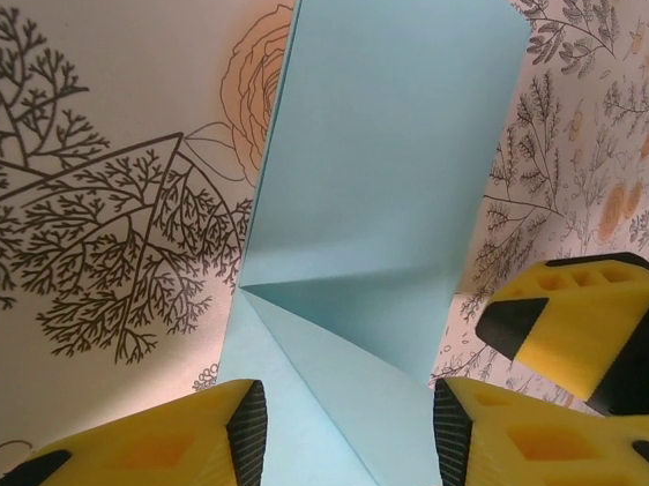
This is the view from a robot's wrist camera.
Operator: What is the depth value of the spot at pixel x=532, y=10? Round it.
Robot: 15cm
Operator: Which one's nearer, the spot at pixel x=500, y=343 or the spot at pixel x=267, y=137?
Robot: The spot at pixel x=267, y=137
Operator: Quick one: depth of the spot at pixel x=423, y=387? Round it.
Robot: 18cm
